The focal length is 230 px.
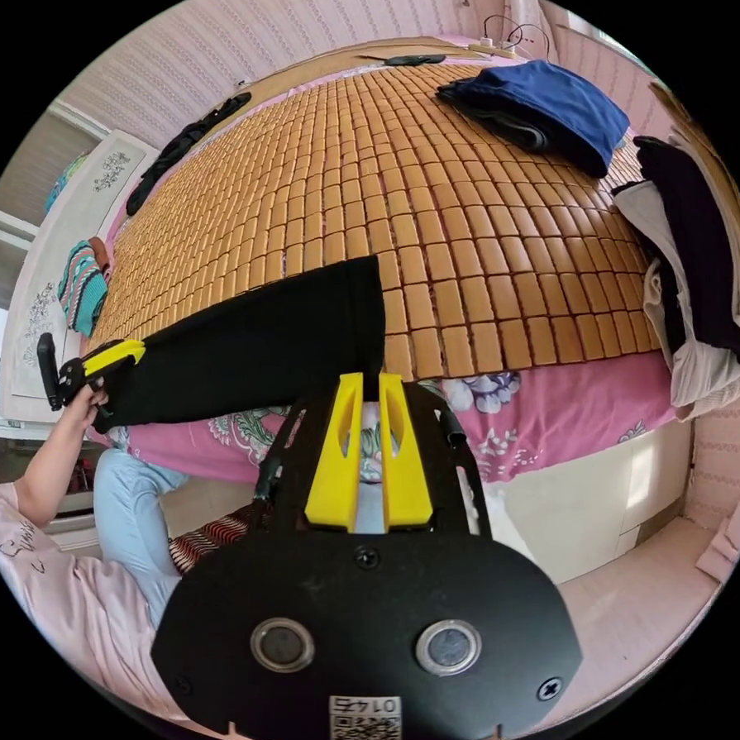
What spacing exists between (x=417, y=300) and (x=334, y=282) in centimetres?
6.7

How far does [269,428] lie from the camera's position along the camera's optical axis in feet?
0.615

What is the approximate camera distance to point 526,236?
0.485ft

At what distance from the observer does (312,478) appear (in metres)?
0.067

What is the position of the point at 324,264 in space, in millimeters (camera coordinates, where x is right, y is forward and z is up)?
(-40, 189, 93)

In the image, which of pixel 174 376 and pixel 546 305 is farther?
pixel 174 376

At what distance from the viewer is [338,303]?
0.581ft

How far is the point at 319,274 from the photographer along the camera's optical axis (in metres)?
0.180

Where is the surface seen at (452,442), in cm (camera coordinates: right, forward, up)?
(3.0, 7.8, -2.6)

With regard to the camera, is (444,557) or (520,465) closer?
(444,557)

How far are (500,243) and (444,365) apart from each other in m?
0.112

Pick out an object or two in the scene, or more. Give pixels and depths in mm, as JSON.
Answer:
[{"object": "pants", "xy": [260, 351], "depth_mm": 188}]

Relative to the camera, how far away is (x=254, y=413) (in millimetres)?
194

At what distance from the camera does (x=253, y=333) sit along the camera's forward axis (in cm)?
18.9

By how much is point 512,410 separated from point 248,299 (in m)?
0.234

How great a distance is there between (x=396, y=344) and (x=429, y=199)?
0.455ft

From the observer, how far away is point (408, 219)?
0.174m

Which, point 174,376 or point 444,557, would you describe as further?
point 174,376
